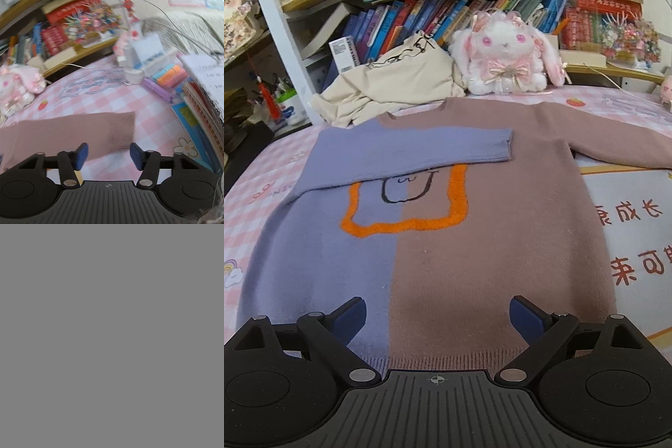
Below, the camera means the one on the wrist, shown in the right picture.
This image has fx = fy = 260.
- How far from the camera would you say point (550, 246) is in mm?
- Roughly 197 millimeters.
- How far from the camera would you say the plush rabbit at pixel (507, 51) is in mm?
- Roughly 379 millimeters.
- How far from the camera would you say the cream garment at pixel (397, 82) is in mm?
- Roughly 462 millimeters.
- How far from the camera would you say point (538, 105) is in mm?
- Roughly 367 millimeters.
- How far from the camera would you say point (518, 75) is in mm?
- Roughly 411 millimeters.
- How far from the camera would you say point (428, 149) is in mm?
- Roughly 321 millimeters.
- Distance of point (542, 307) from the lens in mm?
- Roughly 165 millimeters.
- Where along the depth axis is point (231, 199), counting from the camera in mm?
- Roughly 406 millimeters.
